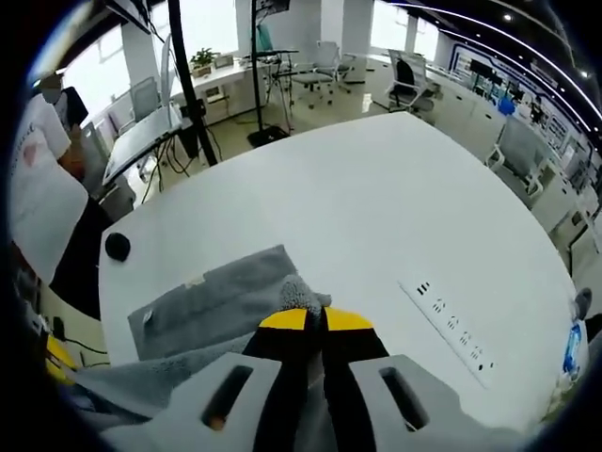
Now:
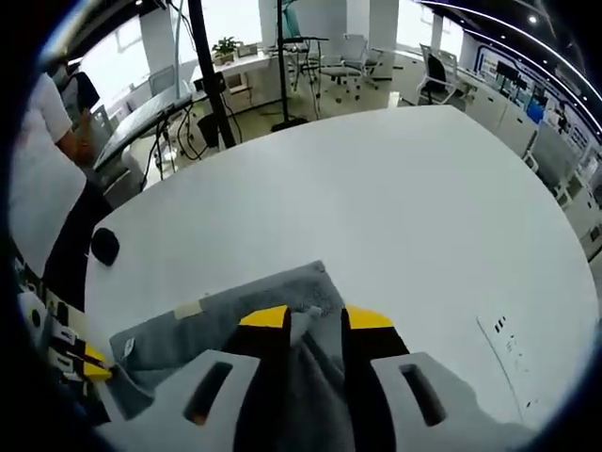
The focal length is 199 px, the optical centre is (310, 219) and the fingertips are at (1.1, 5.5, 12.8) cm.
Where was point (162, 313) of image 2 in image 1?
[175, 287]
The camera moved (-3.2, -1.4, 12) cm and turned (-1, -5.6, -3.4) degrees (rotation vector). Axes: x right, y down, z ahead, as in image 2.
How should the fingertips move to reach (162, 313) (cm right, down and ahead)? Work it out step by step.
Match in image 1: (175, 287)
Lens distortion: too large to triangulate
Depth ≈ 17.1 cm
Right of the camera ≈ -18.1 cm
Down from the camera ≈ 11.4 cm
From the fingertips = (right, down, depth) - fingertips = (-18.1, 11.4, 17.1) - (1.1, 5.5, 12.8) = (-19.2, 5.9, 4.3) cm
Would the fingertips close on that exact spot? no
